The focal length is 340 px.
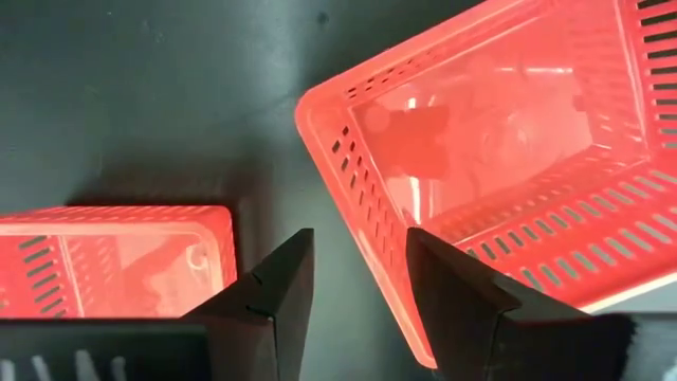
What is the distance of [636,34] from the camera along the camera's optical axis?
0.485ft

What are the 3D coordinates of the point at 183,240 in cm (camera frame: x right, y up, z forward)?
(-8.0, -2.7, 17.9)

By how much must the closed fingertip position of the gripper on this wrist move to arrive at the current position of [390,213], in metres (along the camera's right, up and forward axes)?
(0.015, 0.007, 0.059)

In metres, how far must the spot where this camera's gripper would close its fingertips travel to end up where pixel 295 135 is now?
0.076

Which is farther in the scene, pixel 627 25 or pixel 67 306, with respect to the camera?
pixel 67 306

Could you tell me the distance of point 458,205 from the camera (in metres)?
0.175

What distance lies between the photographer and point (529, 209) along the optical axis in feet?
0.570

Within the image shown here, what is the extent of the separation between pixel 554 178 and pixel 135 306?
23.1cm

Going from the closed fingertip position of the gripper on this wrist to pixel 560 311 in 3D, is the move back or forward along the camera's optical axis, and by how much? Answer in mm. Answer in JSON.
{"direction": "back", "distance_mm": 47}

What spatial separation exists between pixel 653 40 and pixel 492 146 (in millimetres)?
77

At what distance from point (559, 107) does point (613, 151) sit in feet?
0.124

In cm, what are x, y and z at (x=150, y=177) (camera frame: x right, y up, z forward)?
(-9.3, 0.6, 17.1)

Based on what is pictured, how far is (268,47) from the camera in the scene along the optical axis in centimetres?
15.2

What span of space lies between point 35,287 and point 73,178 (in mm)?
56

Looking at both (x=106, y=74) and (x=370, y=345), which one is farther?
(x=370, y=345)

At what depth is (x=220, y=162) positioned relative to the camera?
0.553 feet

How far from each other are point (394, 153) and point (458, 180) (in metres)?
0.035

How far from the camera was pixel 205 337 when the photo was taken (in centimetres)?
3.5

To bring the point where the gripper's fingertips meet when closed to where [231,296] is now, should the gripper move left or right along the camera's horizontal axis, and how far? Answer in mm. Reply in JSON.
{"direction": "left", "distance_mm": 30}

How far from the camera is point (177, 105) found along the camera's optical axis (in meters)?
0.161

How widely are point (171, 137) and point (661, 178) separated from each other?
0.754ft

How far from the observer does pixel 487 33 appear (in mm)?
149

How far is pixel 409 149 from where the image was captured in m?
0.167

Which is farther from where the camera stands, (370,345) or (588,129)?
(370,345)

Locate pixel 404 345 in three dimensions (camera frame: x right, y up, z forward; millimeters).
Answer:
(39, -91, 202)
